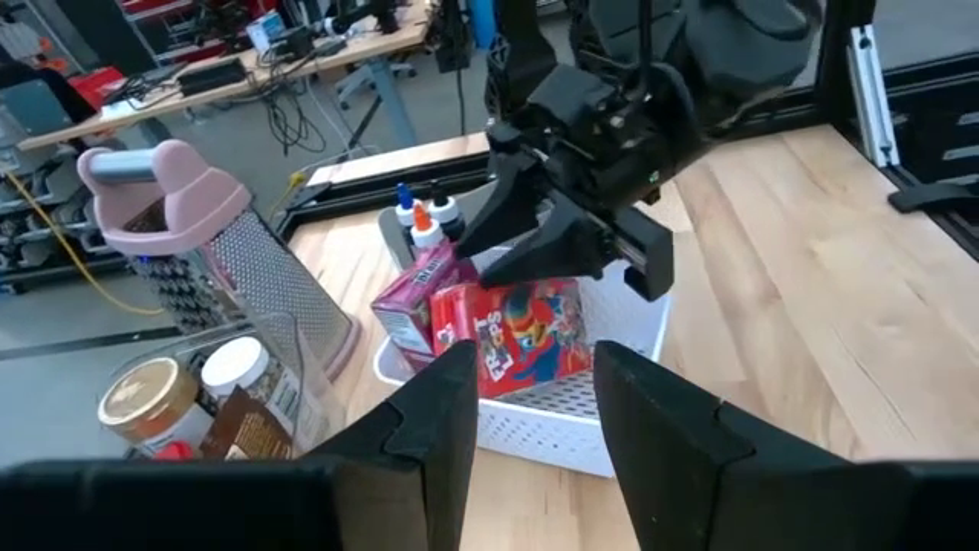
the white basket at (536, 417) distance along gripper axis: 6.4in.
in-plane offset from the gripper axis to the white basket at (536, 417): Right by 0.6in, down by 5.1in.
